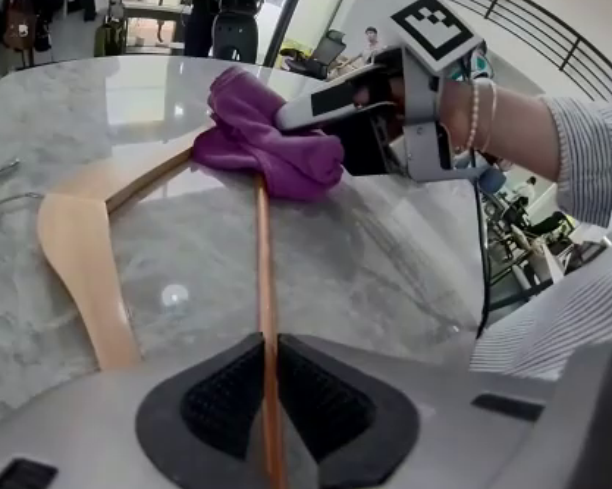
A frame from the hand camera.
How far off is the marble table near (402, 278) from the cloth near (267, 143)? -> 7.2 inches
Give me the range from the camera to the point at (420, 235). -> 11.2 inches
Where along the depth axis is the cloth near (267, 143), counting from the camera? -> 7.3 inches
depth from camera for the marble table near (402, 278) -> 8.6 inches
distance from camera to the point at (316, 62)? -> 108.8 inches
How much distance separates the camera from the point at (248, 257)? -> 5.8 inches
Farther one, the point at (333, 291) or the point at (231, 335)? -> the point at (333, 291)
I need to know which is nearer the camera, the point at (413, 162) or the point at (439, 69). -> the point at (439, 69)
